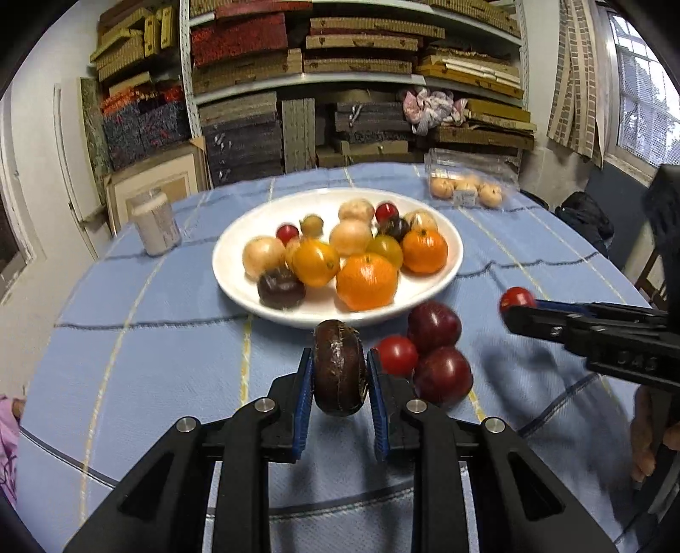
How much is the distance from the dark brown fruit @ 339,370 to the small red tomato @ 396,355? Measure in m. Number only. 0.068
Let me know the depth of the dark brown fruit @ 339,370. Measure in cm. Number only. 9.9
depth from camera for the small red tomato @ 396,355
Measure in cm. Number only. 15.7
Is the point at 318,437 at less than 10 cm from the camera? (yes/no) no
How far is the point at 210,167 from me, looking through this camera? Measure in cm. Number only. 110.9
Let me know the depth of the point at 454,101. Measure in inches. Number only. 41.3
